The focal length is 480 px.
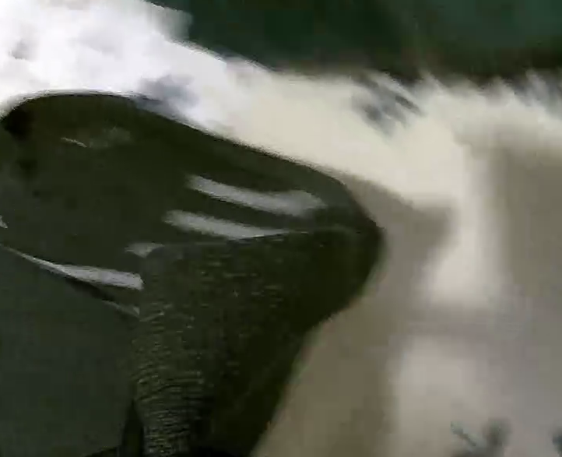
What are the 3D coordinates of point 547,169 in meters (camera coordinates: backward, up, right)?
(-0.249, 0.038, 0.157)

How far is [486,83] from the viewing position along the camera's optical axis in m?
0.263

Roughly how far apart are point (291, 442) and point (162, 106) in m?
0.217

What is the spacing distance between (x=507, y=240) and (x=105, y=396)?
9.34 inches

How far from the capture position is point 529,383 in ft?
0.745

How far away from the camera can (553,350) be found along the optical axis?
8.95 inches

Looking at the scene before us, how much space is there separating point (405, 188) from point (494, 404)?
123mm

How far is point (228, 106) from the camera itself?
0.290 metres

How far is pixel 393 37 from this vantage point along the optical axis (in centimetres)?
23.1

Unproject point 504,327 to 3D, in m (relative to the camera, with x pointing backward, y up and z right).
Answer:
(-0.234, -0.047, 0.121)

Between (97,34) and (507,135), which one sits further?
(97,34)

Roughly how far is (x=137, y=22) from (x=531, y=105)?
0.880 feet

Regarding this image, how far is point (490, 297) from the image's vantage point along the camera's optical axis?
0.786 feet

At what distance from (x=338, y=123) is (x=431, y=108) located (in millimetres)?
57

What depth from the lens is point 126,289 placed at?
0.266 metres

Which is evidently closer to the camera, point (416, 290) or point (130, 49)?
point (416, 290)

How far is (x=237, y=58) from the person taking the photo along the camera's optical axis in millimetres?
291

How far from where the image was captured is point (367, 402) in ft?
0.774

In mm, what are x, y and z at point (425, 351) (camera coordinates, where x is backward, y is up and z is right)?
(-240, -61, 78)

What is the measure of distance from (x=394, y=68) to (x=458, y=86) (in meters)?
0.041

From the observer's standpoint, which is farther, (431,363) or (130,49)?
(130,49)
